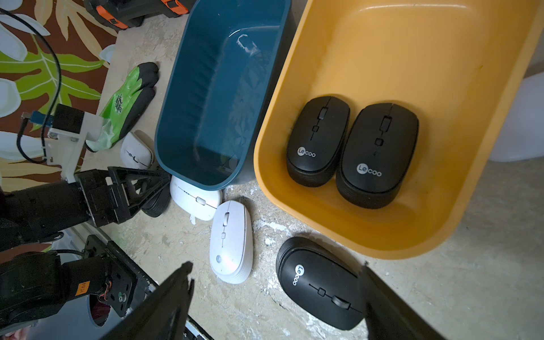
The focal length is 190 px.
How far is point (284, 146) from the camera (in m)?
0.227
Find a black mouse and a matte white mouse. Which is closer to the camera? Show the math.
Black mouse: at (314, 145), depth ≈ 20.2 cm
Matte white mouse: at (231, 238), depth ≈ 24.0 cm
Depths: 20.2 < 24.0
Closer: black mouse
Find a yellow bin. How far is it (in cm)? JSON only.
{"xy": [439, 57], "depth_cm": 18.4}
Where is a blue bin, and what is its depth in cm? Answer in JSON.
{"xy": [238, 34], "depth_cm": 30.6}
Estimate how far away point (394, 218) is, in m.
0.177
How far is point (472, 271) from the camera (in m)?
0.161
